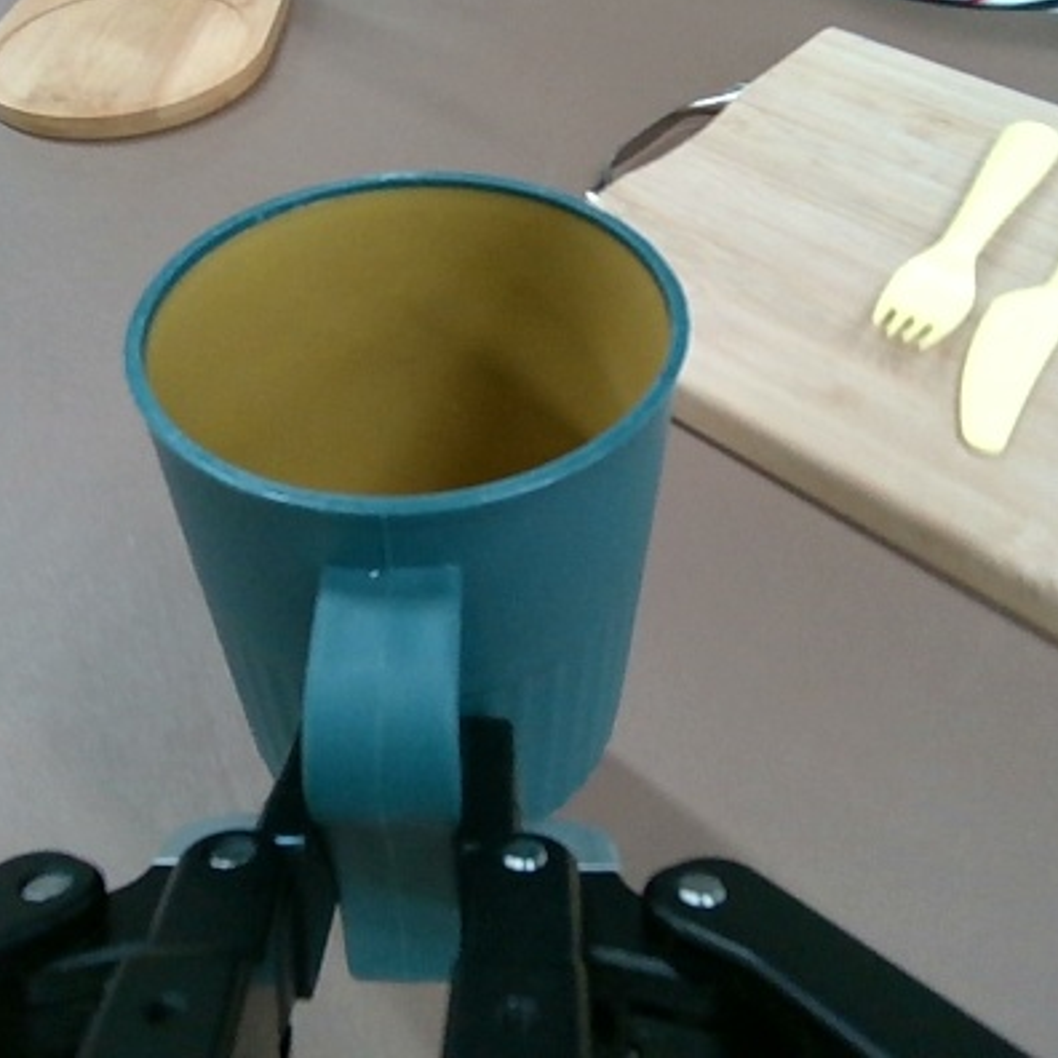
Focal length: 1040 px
Operator: For this photo, is the cup or the handle closer to the camera? Reply in plain English.
Robot: The handle is nearer.
Operator: Measure the width of the handle from the image. Reply in plain English.
Robot: I'd put it at 0.7in.
Operator: what is distance between the cup located at x=407, y=471 and the handle located at x=386, y=685
Reply in plain English.
Robot: 3.7in or so.
